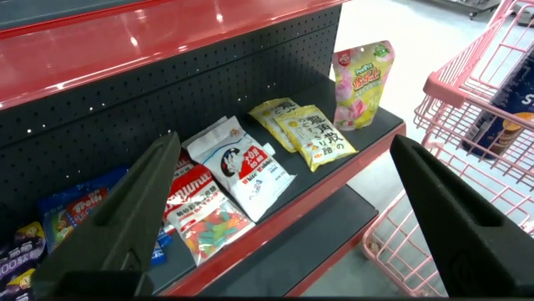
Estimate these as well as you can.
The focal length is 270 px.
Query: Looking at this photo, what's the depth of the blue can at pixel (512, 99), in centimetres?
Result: about 44.9 centimetres
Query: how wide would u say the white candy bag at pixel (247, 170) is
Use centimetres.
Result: about 12.1 centimetres
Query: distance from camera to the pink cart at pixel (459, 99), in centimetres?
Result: about 47.2 centimetres
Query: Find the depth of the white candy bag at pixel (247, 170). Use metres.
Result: about 0.565 metres
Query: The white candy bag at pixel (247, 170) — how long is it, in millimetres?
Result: about 209 millimetres
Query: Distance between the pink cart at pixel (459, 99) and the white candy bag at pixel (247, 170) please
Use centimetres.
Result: about 40.8 centimetres
